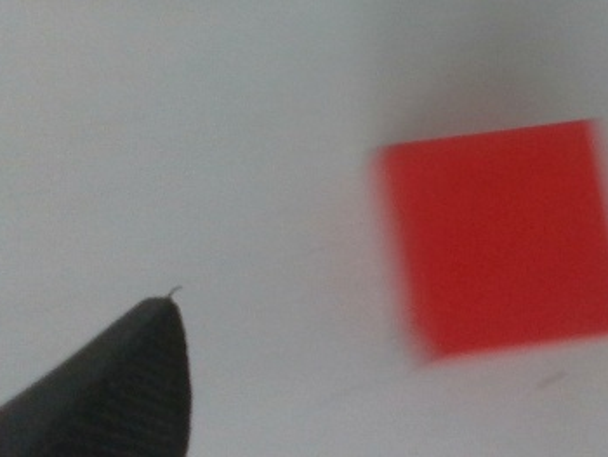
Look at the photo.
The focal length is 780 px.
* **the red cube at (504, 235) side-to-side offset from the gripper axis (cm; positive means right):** +1.9
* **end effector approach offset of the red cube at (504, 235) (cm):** 6.5
